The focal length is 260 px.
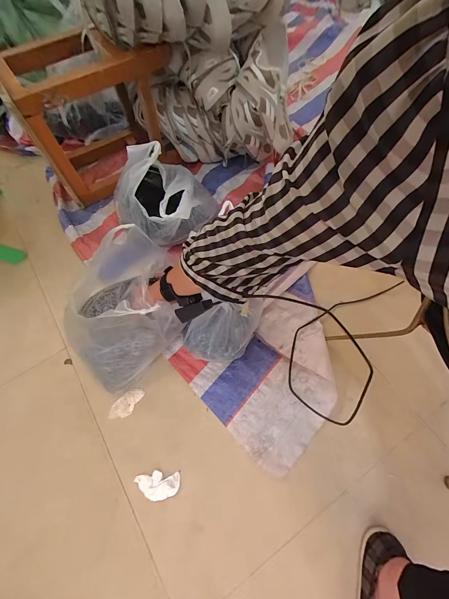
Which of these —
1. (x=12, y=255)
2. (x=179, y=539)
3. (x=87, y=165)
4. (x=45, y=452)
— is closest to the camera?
(x=179, y=539)

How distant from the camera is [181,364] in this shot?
64.1cm

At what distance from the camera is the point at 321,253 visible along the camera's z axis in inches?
9.17

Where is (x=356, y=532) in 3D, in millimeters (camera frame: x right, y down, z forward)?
(252, 444, 503)

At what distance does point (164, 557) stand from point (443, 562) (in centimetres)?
50.4

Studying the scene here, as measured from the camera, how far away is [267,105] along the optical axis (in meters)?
0.652

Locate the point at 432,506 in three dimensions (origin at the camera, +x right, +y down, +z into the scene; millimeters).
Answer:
(406, 405, 516)

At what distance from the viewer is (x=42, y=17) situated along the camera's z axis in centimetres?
109.5

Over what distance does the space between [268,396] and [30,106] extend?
0.836m

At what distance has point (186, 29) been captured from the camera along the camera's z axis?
22.30 inches

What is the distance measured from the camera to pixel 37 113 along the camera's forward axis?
0.605 m

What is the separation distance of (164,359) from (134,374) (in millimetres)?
76

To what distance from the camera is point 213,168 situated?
878mm

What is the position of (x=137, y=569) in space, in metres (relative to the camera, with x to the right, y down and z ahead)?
(-0.183, 0.565, 0.554)

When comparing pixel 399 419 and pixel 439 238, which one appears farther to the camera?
pixel 399 419

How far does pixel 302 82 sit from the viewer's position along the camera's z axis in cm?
99.1

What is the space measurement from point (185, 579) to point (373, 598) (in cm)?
31.4

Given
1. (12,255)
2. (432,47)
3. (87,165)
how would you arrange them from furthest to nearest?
(87,165)
(12,255)
(432,47)

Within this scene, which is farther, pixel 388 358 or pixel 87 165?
pixel 87 165

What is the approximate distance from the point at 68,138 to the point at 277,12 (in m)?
0.740

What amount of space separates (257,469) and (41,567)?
1.588 feet

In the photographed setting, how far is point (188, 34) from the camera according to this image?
22.65 inches

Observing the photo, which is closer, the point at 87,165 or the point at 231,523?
the point at 231,523
